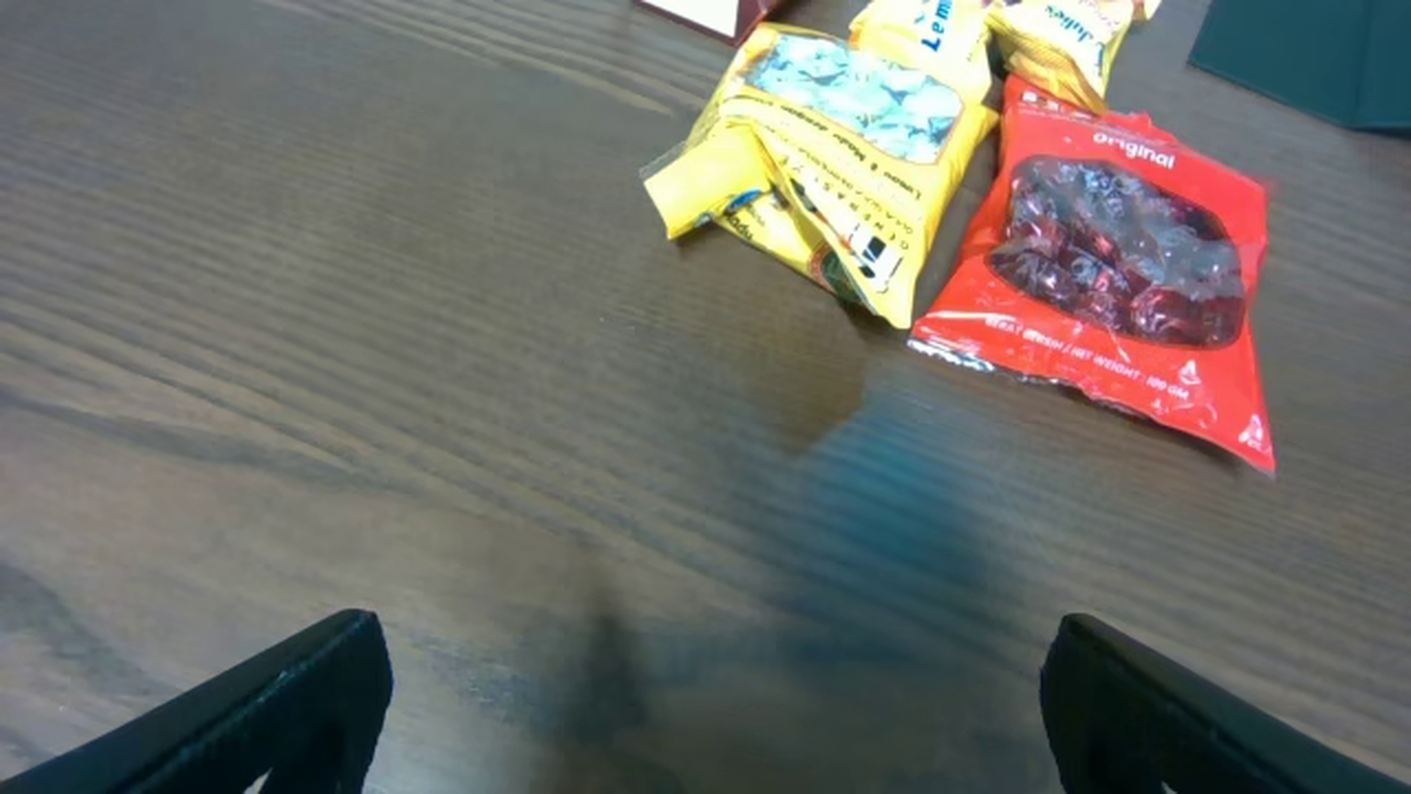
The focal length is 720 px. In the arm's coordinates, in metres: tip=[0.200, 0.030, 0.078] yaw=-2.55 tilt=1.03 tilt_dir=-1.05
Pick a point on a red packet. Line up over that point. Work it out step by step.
Red packet: pixel (1094, 298)
Spot straight below the gripper: (662, 739)
Error right in the picture ≈ 0.131 m
Error up in the picture ≈ 0.127 m
Picture right, in the arm's axes = (cos(yaw), sin(yaw)) = (cos(-2.55), sin(-2.55)) = (-0.830, -0.558)
Picture up, in the arm's axes = (-sin(yaw), cos(yaw)) = (0.558, -0.830)
Move = error right · picture right + error up · picture up = 0.131 · (-0.830, -0.558) + 0.127 · (0.558, -0.830) = (-0.038, -0.179) m
New position = tip + move = (0.200, 0.030) + (-0.038, -0.179) = (0.162, -0.149) m
Length of the move = √((-0.038)² + (-0.179)²) = 0.183 m
Lined up already (within 0.02 m)? 0.183 ≥ 0.02, so no
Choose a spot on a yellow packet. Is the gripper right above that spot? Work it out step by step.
Yellow packet: pixel (841, 129)
Spot straight below the gripper: (662, 739)
Error right in the picture ≈ 0.048 m
Error up in the picture ≈ 0.177 m
Picture right, in the arm's axes = (cos(yaw), sin(yaw)) = (cos(-2.55), sin(-2.55)) = (-0.830, -0.558)
Picture up, in the arm's axes = (-sin(yaw), cos(yaw)) = (0.558, -0.830)
Move = error right · picture right + error up · picture up = 0.048 · (-0.830, -0.558) + 0.177 · (0.558, -0.830) = (0.059, -0.174) m
New position = tip + move = (0.200, 0.030) + (0.059, -0.174) = (0.259, -0.144) m
Length of the move = √(0.059² + (-0.174)²) = 0.184 m
Lined up (within 0.02 m)? 0.184 ≥ 0.02, so no
